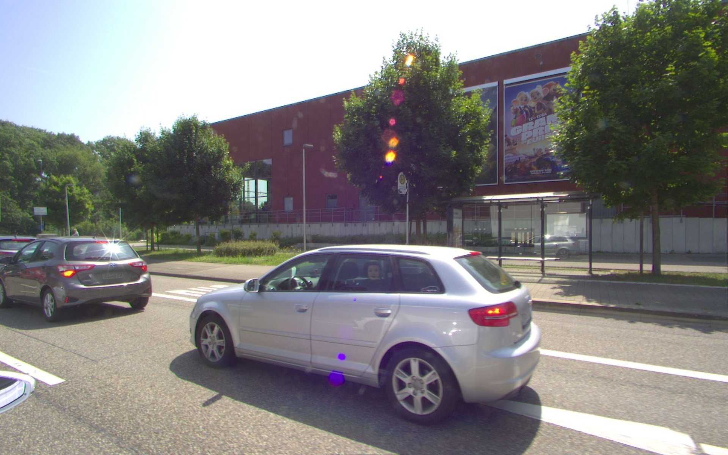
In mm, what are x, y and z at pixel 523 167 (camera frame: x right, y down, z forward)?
(9933, -4046, 23258)

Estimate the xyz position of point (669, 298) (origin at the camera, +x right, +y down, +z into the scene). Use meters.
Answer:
(6.51, 1.32, 7.94)

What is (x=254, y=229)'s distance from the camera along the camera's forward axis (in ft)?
110

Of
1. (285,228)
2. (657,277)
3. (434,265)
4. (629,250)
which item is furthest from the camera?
(285,228)

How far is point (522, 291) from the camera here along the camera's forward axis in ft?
10.8

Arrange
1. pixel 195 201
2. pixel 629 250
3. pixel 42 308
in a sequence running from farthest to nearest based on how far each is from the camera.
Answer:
pixel 195 201 → pixel 629 250 → pixel 42 308

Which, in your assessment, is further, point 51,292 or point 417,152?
point 417,152

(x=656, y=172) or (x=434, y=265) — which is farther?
(x=656, y=172)

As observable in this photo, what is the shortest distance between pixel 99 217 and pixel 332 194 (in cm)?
7165

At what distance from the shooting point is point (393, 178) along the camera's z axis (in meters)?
13.2

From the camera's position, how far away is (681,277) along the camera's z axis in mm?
10757

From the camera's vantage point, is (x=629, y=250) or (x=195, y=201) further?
(x=195, y=201)

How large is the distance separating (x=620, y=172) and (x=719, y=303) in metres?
3.94

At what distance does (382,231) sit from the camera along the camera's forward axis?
2667cm

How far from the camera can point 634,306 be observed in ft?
24.1

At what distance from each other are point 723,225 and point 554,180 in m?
7.81

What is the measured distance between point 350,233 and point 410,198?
14.4 meters

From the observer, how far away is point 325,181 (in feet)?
103

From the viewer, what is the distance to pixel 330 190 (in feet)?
103

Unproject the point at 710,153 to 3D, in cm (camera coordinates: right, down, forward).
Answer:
(989, -222, 1063)

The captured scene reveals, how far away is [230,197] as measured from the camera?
23049 millimetres

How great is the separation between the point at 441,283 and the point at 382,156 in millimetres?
10373

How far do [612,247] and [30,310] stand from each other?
2312cm
